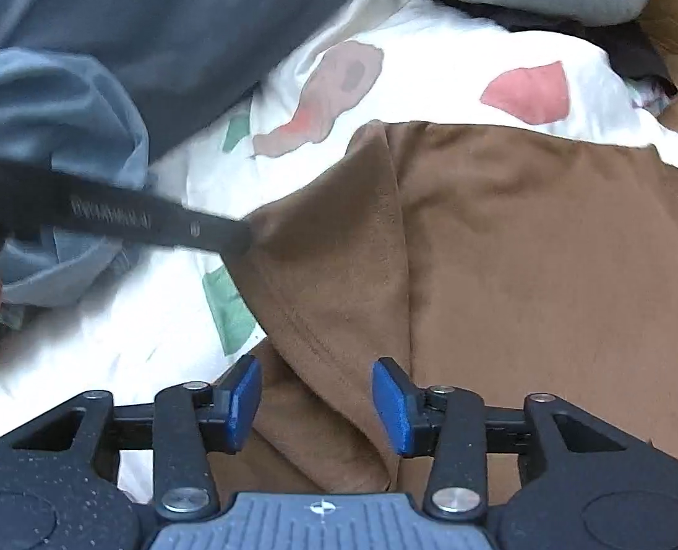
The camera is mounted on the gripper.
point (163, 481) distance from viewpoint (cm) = 6
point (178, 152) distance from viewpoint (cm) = 44
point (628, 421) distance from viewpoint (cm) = 18
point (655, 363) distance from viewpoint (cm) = 20
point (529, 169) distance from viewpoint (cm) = 28
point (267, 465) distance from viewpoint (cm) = 21
